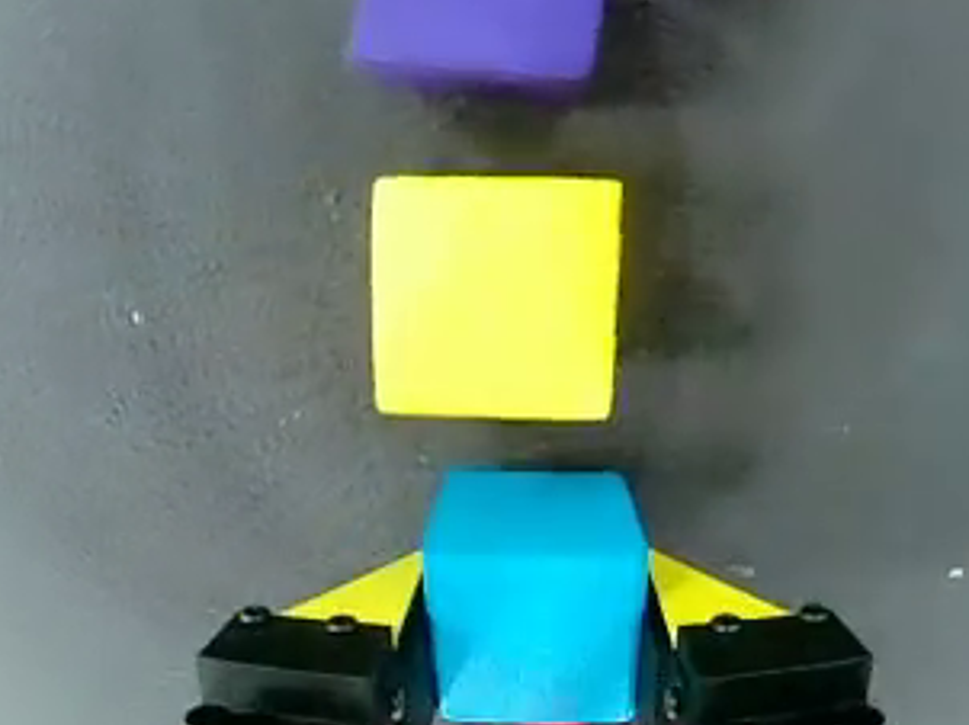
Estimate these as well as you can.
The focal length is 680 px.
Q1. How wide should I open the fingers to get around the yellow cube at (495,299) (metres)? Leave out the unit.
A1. 0.030

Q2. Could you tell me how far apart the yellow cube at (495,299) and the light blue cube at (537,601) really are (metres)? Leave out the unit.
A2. 0.041

